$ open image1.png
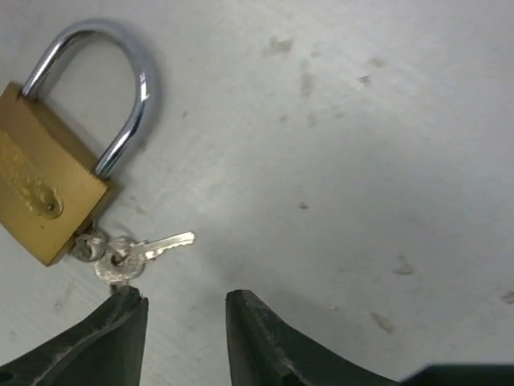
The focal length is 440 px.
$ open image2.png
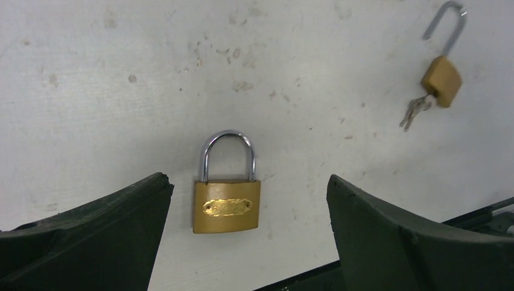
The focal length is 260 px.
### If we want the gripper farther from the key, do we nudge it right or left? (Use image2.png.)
left

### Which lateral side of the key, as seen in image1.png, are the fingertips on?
right

